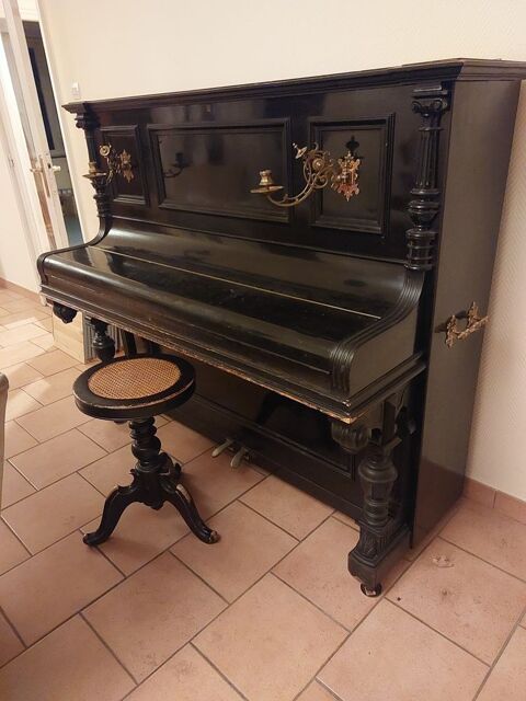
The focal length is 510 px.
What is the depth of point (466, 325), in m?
1.270
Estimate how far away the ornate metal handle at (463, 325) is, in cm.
129.2
